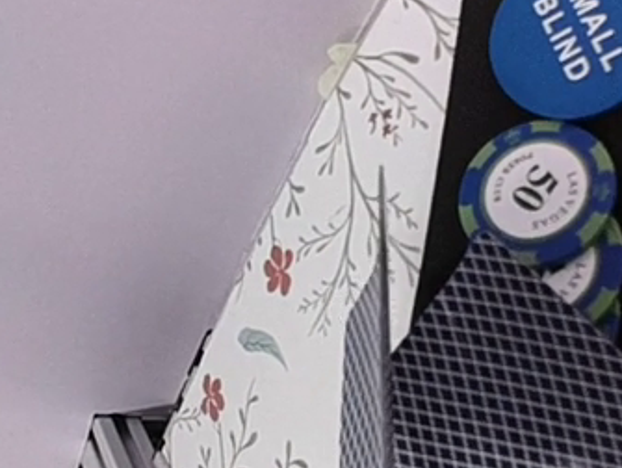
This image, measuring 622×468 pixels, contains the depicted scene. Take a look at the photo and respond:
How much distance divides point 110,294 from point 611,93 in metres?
0.247

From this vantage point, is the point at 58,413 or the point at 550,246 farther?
the point at 58,413

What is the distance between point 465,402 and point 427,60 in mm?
107

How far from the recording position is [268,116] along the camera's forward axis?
296mm

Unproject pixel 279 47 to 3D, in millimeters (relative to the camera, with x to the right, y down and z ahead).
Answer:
(-15, -84, 279)

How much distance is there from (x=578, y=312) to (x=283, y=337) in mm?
117

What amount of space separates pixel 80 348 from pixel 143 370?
0.043m

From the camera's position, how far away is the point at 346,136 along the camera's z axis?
21.4 centimetres

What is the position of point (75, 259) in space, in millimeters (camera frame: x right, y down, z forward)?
(-110, 10, 283)

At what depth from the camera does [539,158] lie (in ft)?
0.481

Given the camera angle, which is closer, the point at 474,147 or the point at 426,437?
the point at 426,437

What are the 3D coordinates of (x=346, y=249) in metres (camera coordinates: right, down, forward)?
(0.011, 0.005, 0.204)

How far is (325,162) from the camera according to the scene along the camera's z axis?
0.219 meters

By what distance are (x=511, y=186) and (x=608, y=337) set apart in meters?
0.044

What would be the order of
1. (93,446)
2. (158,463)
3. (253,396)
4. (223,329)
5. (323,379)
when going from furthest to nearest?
(93,446) → (158,463) → (223,329) → (253,396) → (323,379)

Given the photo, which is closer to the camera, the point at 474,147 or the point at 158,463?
the point at 474,147

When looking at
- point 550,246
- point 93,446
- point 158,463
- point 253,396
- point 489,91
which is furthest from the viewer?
point 93,446

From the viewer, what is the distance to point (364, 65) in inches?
8.40

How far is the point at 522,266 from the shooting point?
138mm

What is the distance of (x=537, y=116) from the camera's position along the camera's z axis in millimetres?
152

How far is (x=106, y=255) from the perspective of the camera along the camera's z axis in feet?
0.956

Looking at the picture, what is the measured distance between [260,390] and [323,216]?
0.223 feet

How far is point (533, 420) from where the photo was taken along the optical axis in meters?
0.131
